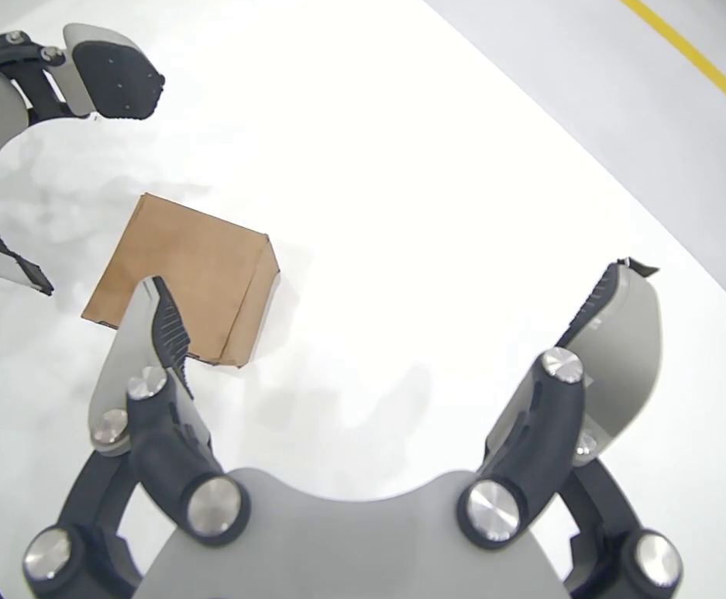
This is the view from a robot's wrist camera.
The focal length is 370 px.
**From this vantage point, how far off is the spot at pixel (686, 171)? Roughly is fine. Tell me briefly.**
It's about 115 cm away.

**depth from camera for the carton at (188, 271)
Roughly is fine. Tell me briefly.**
I'd say 22 cm.

**Now determine: the spot at pixel (363, 328) or the spot at pixel (152, 447), which is farther from the camera? Tell me briefly.**
The spot at pixel (363, 328), it's more distant.

**Please tell me the depth of the spot at pixel (493, 279) as seen from the camera. Roughly is fine. Tell me briefly.**
Estimated at 32 cm.

**how far is it the carton at (188, 271) to the spot at pixel (152, 447)
Roughly is fine. Tell me briefly.**
That's roughly 16 cm.

